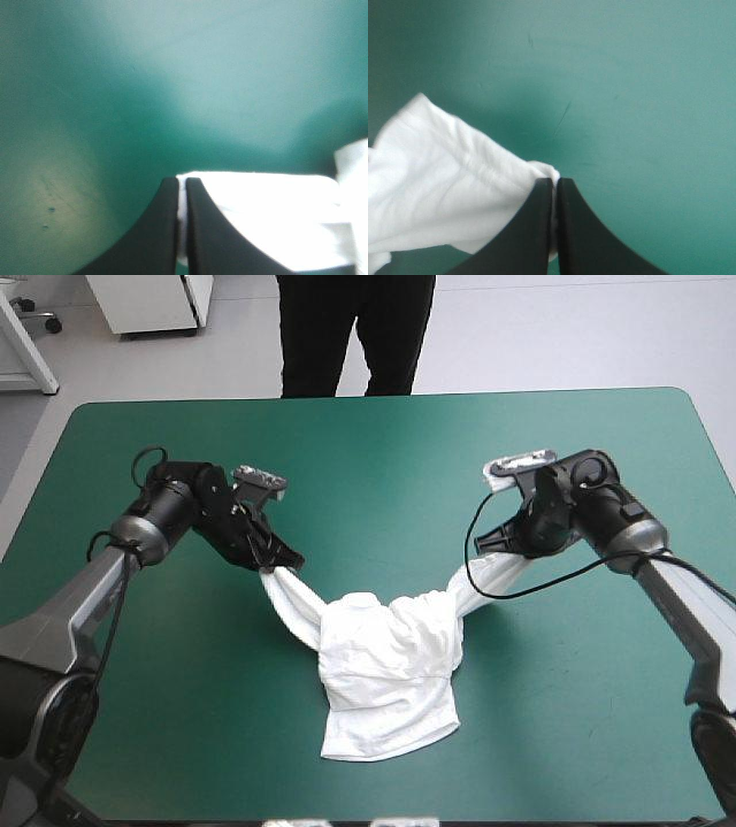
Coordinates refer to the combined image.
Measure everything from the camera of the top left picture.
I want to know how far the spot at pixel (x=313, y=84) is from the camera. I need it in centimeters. From where the picture was taken, the spot at pixel (x=313, y=84) is about 18.7 centimeters away.
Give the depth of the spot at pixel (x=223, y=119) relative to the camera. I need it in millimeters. The spot at pixel (x=223, y=119) has a depth from the camera of 187 millimeters.
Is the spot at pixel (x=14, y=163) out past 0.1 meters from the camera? Yes.
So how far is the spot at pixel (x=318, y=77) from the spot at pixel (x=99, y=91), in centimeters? The spot at pixel (x=318, y=77) and the spot at pixel (x=99, y=91) sit about 14.0 centimeters from each other.
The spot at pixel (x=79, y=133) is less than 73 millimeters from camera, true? No.
